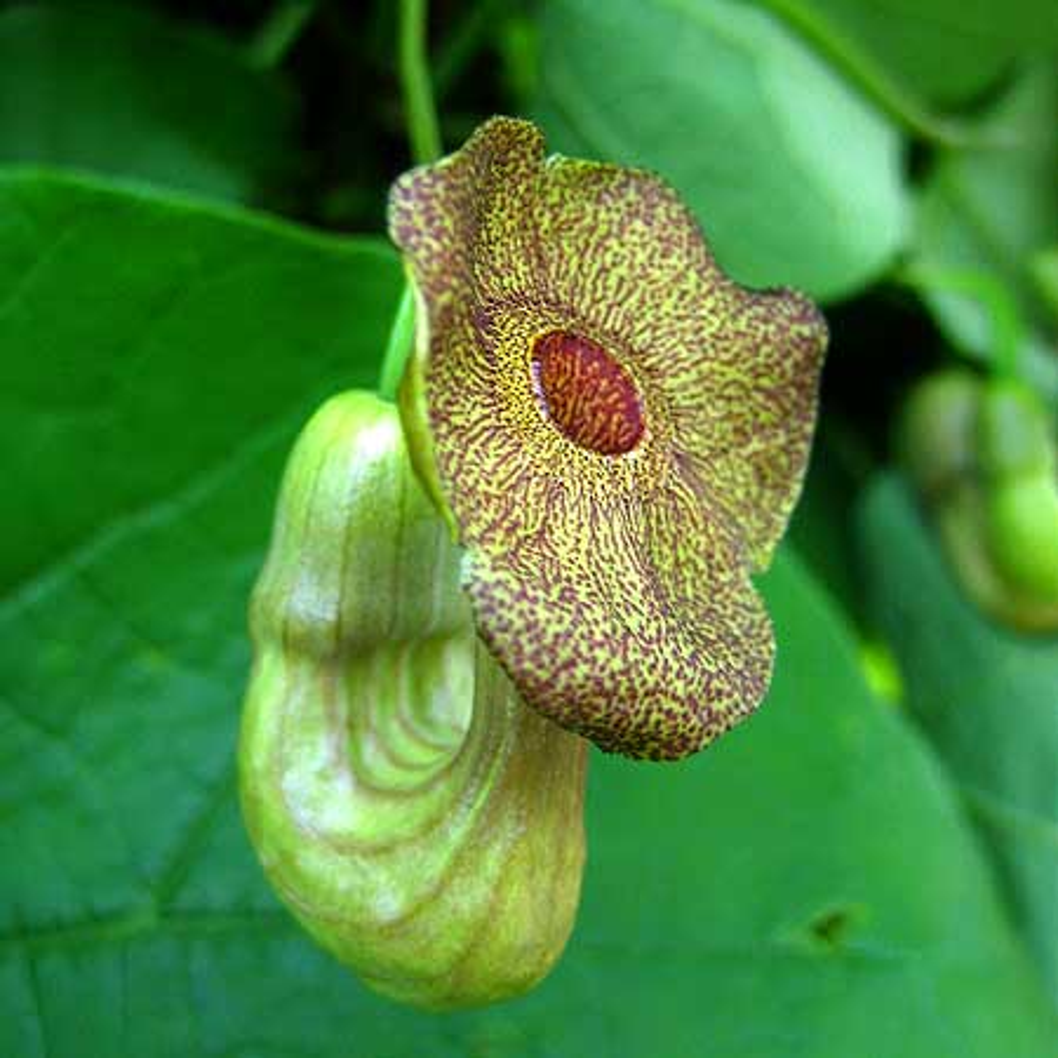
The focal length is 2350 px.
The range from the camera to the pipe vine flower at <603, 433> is 124 mm.
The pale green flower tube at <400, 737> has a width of 16 mm.
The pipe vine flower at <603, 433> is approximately 21 mm in width.
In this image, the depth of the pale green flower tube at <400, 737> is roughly 130 mm.
